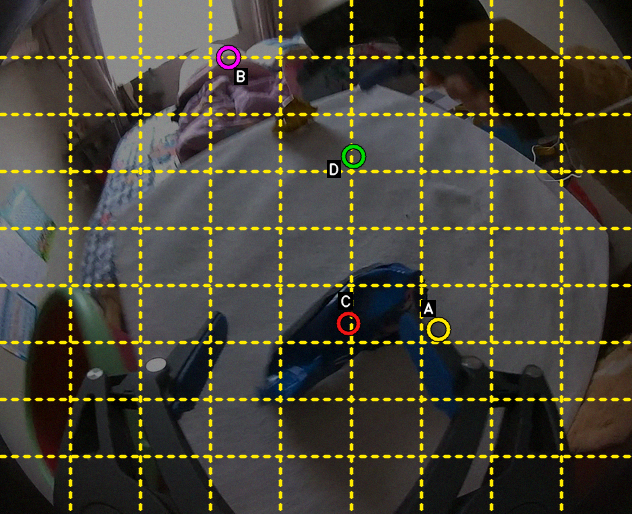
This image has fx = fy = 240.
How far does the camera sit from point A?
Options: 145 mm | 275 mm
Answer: 145 mm
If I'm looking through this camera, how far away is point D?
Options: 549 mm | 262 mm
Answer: 262 mm
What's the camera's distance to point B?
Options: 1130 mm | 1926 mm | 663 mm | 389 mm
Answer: 1130 mm
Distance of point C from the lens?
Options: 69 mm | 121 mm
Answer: 121 mm
